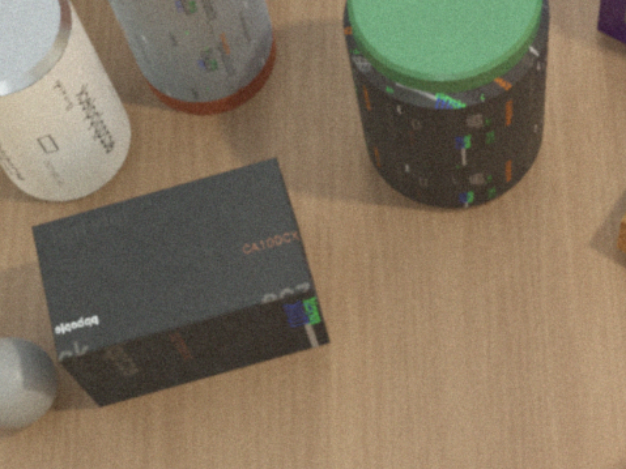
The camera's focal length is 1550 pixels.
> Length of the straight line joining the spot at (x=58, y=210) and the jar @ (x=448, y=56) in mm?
236
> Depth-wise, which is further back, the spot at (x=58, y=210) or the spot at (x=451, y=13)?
spot at (x=58, y=210)
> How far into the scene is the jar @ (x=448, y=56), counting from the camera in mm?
620
